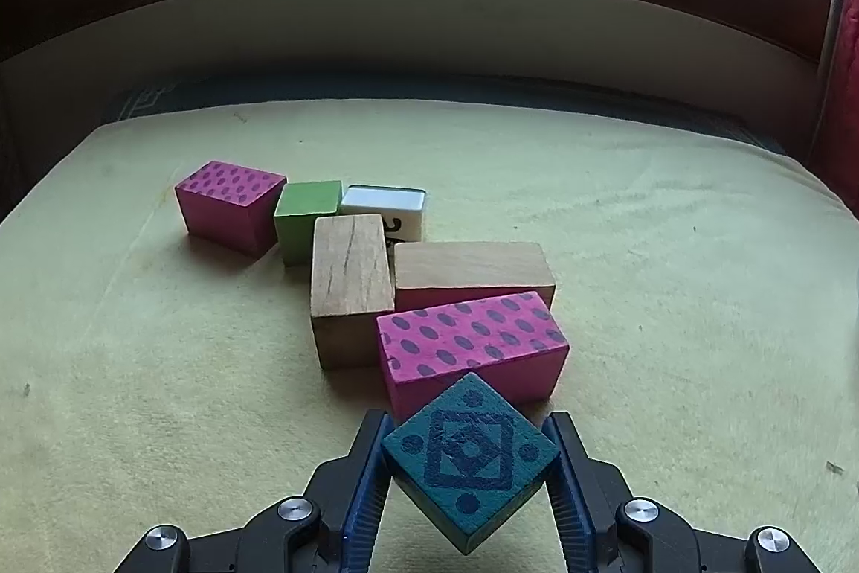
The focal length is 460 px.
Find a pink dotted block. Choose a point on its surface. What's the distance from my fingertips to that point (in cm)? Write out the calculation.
Where the fingertips would meet: at (463, 421), depth ≈ 13.1 cm
Pink dotted block: at (507, 341), depth ≈ 14.6 cm
Ahead = object depth − fingertip depth = 14.6 − 13.1 = 1.5 cm
Right of the fingertips ≈ 1.4 cm
Down from the fingertips ≈ -2.2 cm
Distance = √(ahead² + right² + down²) = √(1.5² + 1.4² + (-2.2)²) = 3.0 cm
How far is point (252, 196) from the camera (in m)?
0.193
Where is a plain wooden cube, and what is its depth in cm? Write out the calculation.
Position in the image: (350, 271)
Edge pixels: (311, 291), (393, 291)
Span in the image = 393 − 311 = 82 px
Physical span ≈ 2.9 cm
Depth = focal length × physical span / span in the image = 460 × 2.9 / 82 = 16.3 cm
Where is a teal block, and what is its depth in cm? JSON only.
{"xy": [465, 458], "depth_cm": 9.4}
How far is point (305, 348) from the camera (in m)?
0.171
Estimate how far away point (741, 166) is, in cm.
34.8
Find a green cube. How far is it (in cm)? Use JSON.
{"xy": [305, 200], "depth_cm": 19.5}
